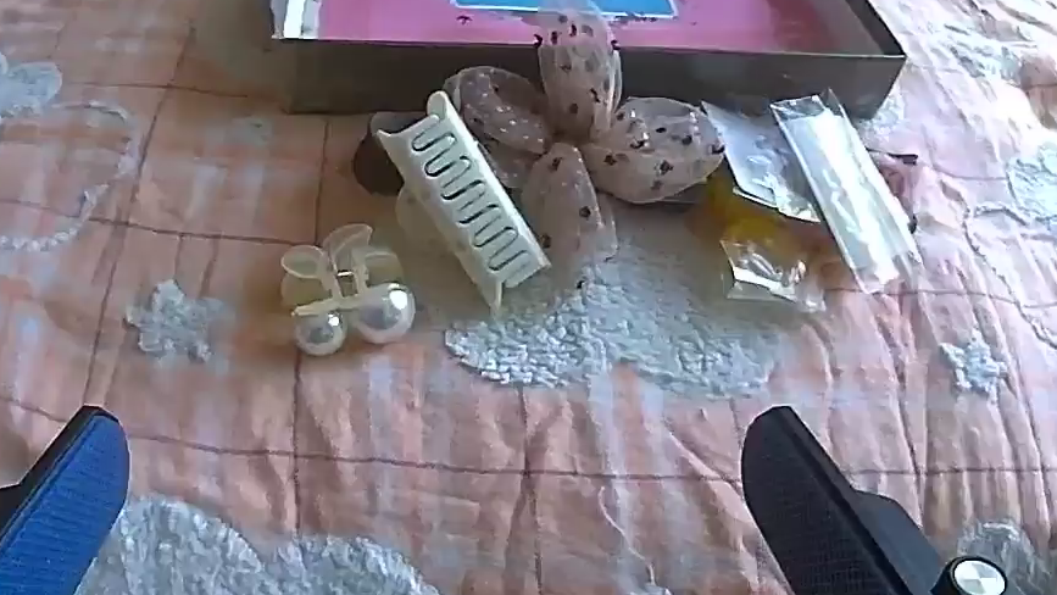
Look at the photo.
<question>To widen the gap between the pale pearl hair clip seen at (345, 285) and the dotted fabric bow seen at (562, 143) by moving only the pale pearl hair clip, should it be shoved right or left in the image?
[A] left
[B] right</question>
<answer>[A]</answer>
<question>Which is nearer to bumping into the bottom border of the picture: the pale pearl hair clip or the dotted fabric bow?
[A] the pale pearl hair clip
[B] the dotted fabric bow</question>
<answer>[A]</answer>
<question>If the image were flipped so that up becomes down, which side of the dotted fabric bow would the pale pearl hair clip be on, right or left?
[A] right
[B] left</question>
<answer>[B]</answer>
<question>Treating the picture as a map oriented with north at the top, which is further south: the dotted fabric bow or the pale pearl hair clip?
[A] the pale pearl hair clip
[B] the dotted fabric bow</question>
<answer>[A]</answer>
